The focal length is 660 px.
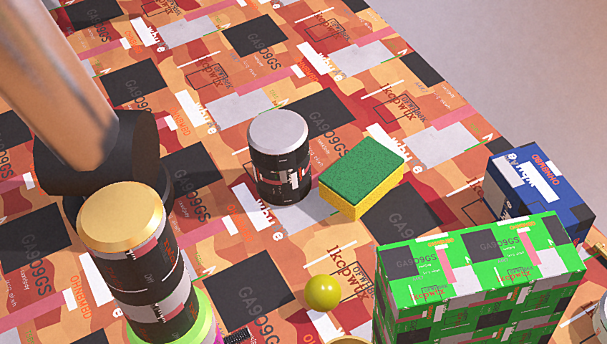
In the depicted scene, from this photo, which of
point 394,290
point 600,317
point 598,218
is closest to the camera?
point 394,290

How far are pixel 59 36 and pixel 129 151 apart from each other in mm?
171

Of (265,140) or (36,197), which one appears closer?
(265,140)

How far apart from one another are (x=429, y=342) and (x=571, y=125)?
1.365 m

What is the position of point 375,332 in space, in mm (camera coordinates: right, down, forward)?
(72, 160, 660)

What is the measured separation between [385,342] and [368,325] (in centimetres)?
13.0

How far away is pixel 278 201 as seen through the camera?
838 mm

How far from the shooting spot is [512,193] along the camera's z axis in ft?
2.488

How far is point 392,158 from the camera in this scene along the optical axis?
840 mm

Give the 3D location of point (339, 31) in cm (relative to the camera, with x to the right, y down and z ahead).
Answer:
(5.8, -22.6, 106.7)

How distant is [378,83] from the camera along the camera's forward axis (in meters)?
0.986

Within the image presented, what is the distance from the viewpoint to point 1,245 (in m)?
0.838

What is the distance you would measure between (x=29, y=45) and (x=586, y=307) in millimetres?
632

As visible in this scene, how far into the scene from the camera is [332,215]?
0.838 metres

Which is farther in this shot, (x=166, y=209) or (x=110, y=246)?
(x=166, y=209)

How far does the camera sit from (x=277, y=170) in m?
0.790

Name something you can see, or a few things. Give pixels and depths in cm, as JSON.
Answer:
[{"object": "sponge", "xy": [361, 178], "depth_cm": 82.3}, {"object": "can", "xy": [139, 260], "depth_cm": 40.0}, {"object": "box", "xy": [533, 190], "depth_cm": 74.8}]

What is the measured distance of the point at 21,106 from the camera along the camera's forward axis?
2.009 feet
